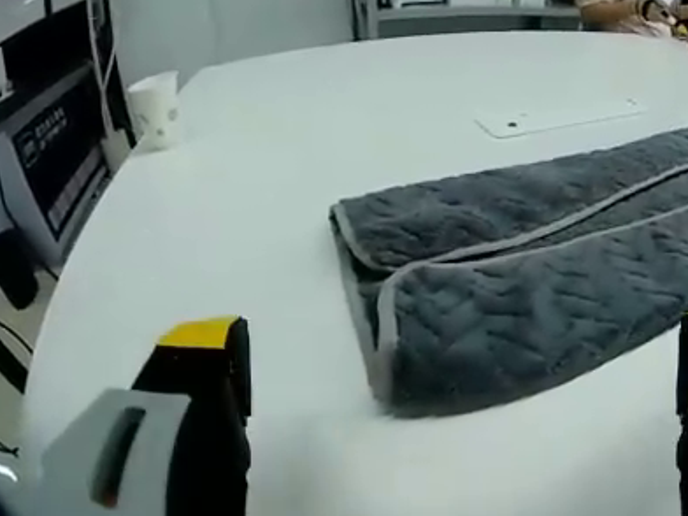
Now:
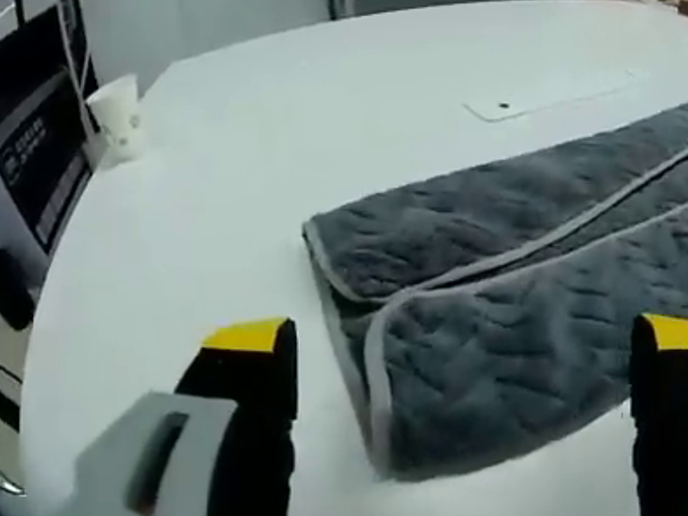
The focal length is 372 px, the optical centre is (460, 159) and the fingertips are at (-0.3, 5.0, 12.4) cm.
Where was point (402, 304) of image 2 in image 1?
[412, 270]
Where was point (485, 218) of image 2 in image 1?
[488, 212]
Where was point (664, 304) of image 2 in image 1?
[637, 290]
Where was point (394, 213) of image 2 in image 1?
[410, 202]
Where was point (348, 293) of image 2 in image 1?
[367, 261]
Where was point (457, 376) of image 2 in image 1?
[453, 326]
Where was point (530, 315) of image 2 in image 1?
[517, 286]
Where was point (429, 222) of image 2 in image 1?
[440, 211]
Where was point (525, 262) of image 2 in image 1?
[520, 249]
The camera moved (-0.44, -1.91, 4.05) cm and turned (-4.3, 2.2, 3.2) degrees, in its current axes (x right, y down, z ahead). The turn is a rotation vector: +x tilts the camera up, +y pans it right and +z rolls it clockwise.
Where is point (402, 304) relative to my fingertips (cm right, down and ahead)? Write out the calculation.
Match in image 1: (412, 270)
Lens distortion: too large to triangulate
Depth by eye ≈ 16.2 cm
Right of the camera ≈ -2.7 cm
Down from the camera ≈ 6.8 cm
Offset = (right, down, depth) − fingertips = (-2.7, 6.8, 16.2) − (-0.3, 5.0, 12.4) = (-2.4, 1.8, 3.8) cm
If I closed now, would that point be between the fingertips? no
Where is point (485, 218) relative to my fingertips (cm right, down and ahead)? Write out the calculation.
Match in image 1: (488, 212)
Lens distortion: small
Corrected for the turn = (488, 212) rotated by (4.3, -2.2, -3.2) degrees = (476, 182)
Parallax in y = 182 − 218 = -36 px
Pixels from centre = 182 − 159 = 23 px
Depth = (focal length × move down − pixels from centre × move ahead) ÷ parallax = (372 × (-1.91) − 23 × 4.05) ÷ (-36) = (-710.52 − 93.15) ÷ (-36) = -803.67 ÷ (-36) = 22.3 cm
Right of the camera = (x − centre x) × depth ÷ focal length = (485 − 460) × 22.3 ÷ 372 = 1.5 cm
Down from the camera = (y − centre y) × depth ÷ focal length = (218 − 159) × 22.3 ÷ 372 = 3.5 cm
Offset = (right, down, depth) − fingertips = (1.5, 3.5, 22.3) − (-0.3, 5.0, 12.4) = (1.8, -1.5, 9.9) cm
If I closed now, would that point be between the fingertips? no
